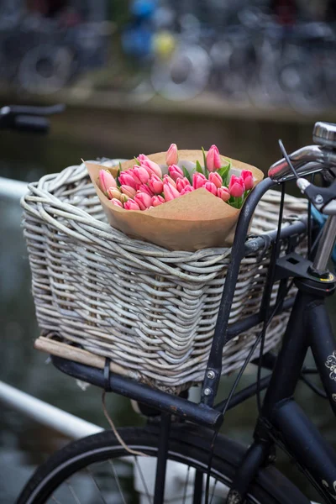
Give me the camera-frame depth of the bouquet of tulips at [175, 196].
1.61 metres
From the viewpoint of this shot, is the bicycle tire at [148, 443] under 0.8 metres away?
nope
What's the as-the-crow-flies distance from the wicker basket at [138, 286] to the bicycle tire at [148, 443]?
0.41 metres
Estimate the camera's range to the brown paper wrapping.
1.56 metres
